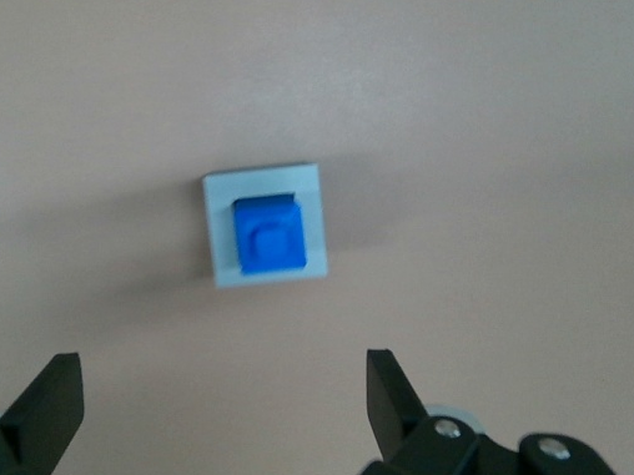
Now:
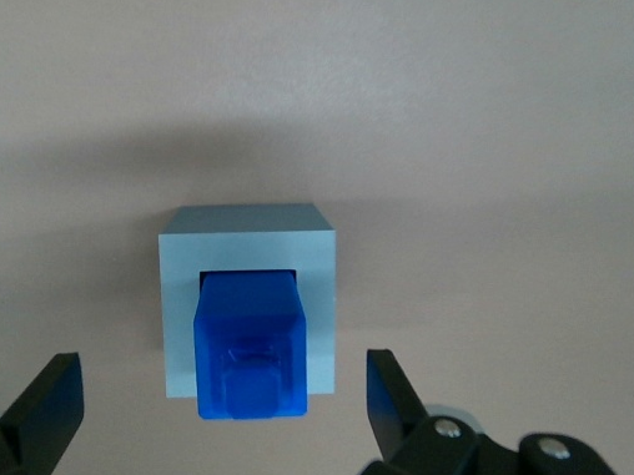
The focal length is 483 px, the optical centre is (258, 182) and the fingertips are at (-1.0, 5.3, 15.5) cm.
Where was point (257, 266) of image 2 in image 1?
[269, 192]
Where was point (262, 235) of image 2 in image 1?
[271, 172]
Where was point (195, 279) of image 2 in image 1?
[229, 206]
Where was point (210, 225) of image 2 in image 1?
[235, 173]
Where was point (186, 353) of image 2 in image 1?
[229, 256]
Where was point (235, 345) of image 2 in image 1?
[259, 226]
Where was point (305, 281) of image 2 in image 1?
[300, 199]
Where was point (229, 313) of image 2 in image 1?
[254, 210]
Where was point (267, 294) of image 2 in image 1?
[276, 203]
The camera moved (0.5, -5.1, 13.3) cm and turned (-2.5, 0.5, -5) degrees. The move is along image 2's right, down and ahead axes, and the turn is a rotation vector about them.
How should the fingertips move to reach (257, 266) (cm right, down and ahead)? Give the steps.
In image 1: (269, 192)
Lens distortion: small
Without the rotation = (269, 192) rotated by (2.5, -0.5, 5) degrees = (265, 172)
Disparity in y = 172 - 266 = -94 px
Pixels from centre = 172 - 182 = -10 px
Depth = (focal length * move down - pixels from centre * move ahead) / disparity = (483 * (-5.1) - (-10) * 13.3) / (-94) = (-2463.3 - (-133)) / (-94) = -2330.3 / (-94) = 24.8 cm
Right of the camera = (x - centre x) * depth / focal length = (257 - 258) * 24.8 / 483 = -0.1 cm
Down from the camera = (y - centre y) * depth / focal length = (266 - 182) * 24.8 / 483 = 4.3 cm
Offset = (right, down, depth) - fingertips = (-0.1, 4.3, 24.8) - (-1.0, 5.3, 15.5) = (0.9, -1.0, 9.3) cm
Would the fingertips close on that exact spot? no
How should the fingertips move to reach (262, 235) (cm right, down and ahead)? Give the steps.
In image 1: (271, 172)
Lens distortion: small
Without the rotation = (271, 172) rotated by (2.5, -0.5, 5) degrees = (269, 152)
Disparity in y = 152 - 235 = -83 px
Pixels from centre = 152 - 182 = -30 px
Depth = (focal length * move down - pixels from centre * move ahead) / disparity = (483 * (-5.1) - (-30) * 13.3) / (-83) = (-2463.3 - (-399)) / (-83) = -2064.3 / (-83) = 24.9 cm
Right of the camera = (x - centre x) * depth / focal length = (262 - 258) * 24.9 / 483 = 0.2 cm
Down from the camera = (y - centre y) * depth / focal length = (235 - 182) * 24.9 / 483 = 2.7 cm
Offset = (right, down, depth) - fingertips = (0.2, 2.7, 24.9) - (-1.0, 5.3, 15.5) = (1.2, -2.6, 9.4) cm
Would the fingertips close on that exact spot? no
